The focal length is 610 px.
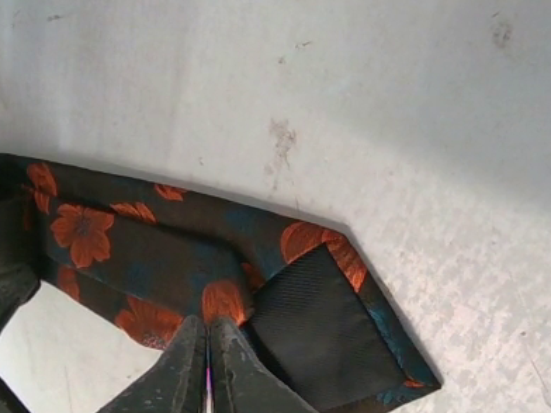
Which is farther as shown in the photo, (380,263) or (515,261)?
(380,263)

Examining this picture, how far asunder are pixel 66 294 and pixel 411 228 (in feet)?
0.61

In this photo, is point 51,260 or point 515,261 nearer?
point 515,261

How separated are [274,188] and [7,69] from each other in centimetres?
16.1

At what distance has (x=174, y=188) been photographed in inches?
9.00

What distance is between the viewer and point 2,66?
285 mm

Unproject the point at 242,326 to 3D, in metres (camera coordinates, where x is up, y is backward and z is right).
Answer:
(-0.044, -0.218, -0.012)

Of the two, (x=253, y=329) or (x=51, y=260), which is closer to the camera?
(x=253, y=329)

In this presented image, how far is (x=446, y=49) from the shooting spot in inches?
6.34

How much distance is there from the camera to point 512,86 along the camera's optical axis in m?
0.15

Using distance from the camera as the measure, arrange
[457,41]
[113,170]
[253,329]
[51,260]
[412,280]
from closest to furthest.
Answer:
1. [457,41]
2. [412,280]
3. [253,329]
4. [113,170]
5. [51,260]

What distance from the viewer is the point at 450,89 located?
16.3 cm

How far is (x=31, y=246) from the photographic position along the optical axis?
28.9 cm

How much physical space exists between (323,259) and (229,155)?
0.05 metres

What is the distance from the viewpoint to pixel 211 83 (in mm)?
209

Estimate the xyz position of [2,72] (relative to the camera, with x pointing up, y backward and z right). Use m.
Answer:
(0.065, -0.286, -0.133)

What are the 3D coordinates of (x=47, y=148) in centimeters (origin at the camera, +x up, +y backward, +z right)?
(2.8, -28.0, -10.9)

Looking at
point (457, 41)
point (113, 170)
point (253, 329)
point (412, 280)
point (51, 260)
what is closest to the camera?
point (457, 41)

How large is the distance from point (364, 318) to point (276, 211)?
4.6 cm

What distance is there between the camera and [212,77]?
0.684 ft

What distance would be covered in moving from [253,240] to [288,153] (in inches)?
1.27

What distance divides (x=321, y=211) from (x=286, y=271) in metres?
0.02

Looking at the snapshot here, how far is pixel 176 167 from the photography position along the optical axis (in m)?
0.23
